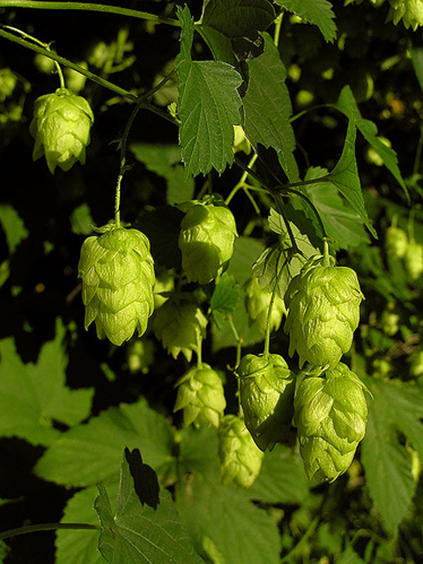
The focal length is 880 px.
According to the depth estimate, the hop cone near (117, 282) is 11 in from the camera.
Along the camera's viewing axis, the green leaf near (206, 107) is 11 in out.
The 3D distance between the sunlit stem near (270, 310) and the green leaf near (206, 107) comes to 3 in.
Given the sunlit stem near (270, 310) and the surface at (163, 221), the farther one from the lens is the surface at (163, 221).
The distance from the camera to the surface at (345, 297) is 10 in.
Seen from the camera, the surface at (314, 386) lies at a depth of 11 in.
